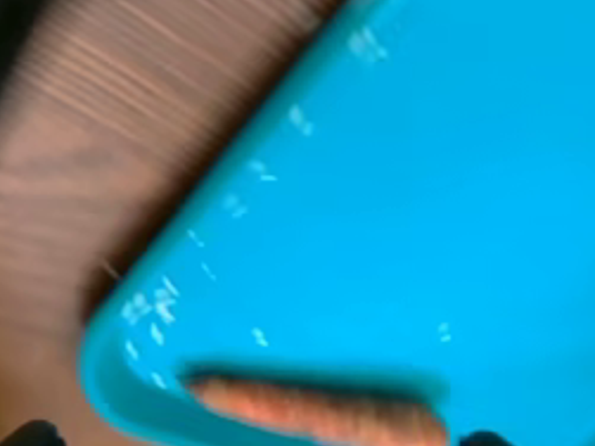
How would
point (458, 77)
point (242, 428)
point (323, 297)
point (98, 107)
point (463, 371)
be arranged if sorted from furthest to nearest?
point (463, 371)
point (242, 428)
point (323, 297)
point (458, 77)
point (98, 107)

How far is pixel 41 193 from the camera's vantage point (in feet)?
0.776

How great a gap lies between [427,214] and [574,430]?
19.4cm

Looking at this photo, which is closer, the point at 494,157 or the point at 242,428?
the point at 494,157

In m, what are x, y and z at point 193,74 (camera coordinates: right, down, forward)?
(-0.031, -0.044, 0.225)

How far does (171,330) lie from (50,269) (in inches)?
2.08

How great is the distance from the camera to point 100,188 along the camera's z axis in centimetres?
24.1

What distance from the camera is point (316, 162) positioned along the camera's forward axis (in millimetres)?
254

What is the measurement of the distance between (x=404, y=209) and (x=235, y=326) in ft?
0.252

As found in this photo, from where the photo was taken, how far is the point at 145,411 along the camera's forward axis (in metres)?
0.297

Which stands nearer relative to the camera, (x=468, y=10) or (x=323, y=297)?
(x=468, y=10)

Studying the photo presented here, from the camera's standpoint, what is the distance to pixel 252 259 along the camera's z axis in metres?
0.274

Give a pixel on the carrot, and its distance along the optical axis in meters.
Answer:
(323, 416), 0.316 meters

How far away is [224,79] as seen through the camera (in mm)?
228

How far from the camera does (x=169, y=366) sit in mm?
298

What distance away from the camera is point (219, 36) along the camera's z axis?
21.9 centimetres

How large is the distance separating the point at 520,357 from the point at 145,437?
17.0cm

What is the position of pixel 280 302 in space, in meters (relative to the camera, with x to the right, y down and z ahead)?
(-0.007, 0.029, 0.291)
